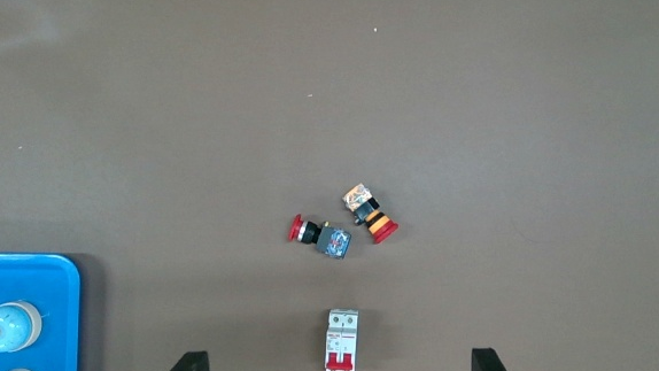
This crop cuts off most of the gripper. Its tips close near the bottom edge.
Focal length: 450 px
How far off are the gripper fingertips from the white circuit breaker at (340, 360) in mm? Answer: 389
